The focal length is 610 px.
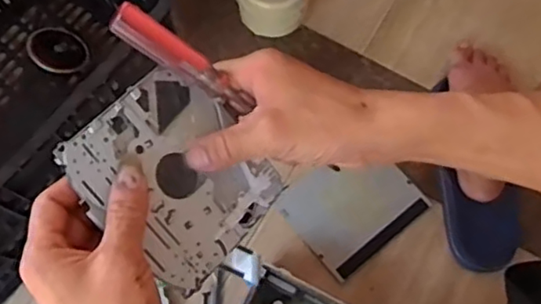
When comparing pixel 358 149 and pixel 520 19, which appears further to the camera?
pixel 520 19

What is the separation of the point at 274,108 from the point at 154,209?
0.327ft

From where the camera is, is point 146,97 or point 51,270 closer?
point 51,270

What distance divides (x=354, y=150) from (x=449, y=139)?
2.34 inches

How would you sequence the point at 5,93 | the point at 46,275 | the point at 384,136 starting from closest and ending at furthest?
1. the point at 46,275
2. the point at 384,136
3. the point at 5,93

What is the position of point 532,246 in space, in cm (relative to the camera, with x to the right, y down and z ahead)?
(36.6, 13.2, 86.3)

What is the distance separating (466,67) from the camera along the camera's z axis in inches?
34.94

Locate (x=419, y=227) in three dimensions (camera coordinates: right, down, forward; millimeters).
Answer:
(215, 109, 885)

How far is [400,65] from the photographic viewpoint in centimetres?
96.1

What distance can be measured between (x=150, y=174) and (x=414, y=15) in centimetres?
70.9

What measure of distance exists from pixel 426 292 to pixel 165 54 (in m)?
0.62

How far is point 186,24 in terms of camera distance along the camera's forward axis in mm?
1027

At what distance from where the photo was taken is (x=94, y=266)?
335 millimetres

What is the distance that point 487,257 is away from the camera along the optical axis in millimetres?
846

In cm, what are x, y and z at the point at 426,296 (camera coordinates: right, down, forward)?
(22.0, 20.3, 86.3)

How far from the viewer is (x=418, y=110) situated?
0.38 meters

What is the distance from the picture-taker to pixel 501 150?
0.39 metres

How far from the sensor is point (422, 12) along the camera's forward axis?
0.98m

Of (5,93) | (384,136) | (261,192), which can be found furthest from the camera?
(5,93)

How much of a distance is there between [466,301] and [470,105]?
0.56 m

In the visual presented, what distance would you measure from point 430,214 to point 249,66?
56.4 cm

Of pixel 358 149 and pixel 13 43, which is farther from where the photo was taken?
pixel 13 43

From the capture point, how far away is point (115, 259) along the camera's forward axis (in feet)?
1.10
